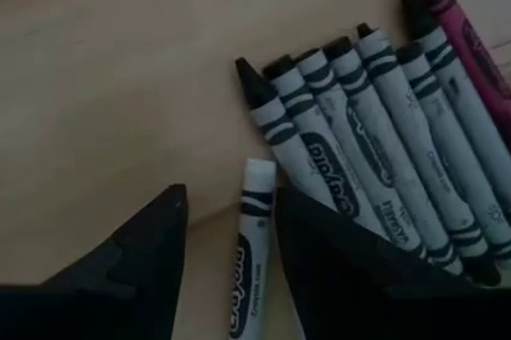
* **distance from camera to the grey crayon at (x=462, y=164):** 0.119 metres
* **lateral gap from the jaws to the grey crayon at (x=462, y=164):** 0.069 metres to the right
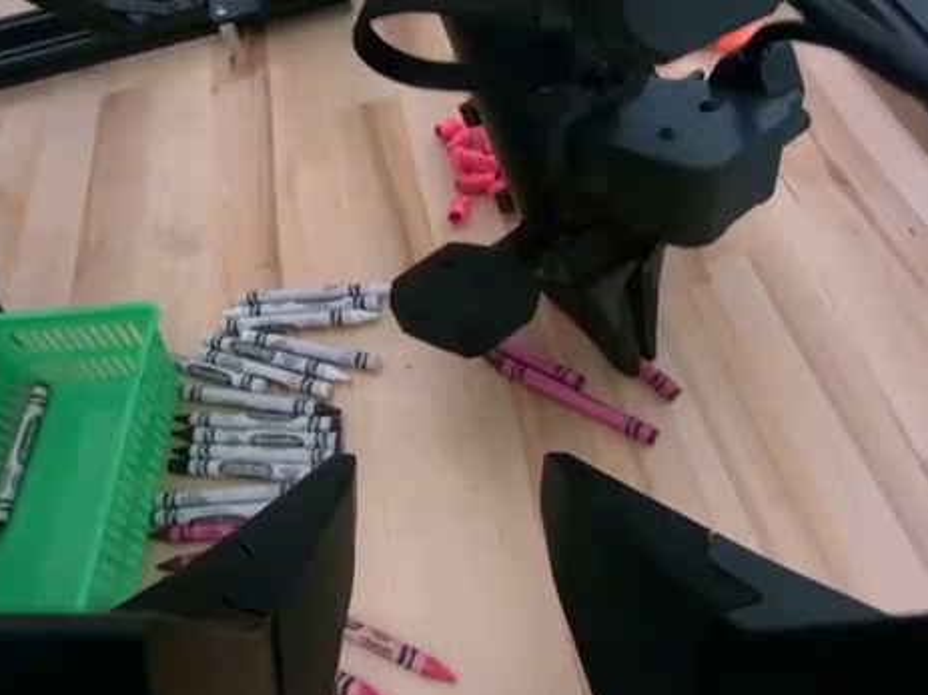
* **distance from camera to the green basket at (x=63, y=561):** 0.318 metres
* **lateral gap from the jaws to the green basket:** 0.173 metres to the left
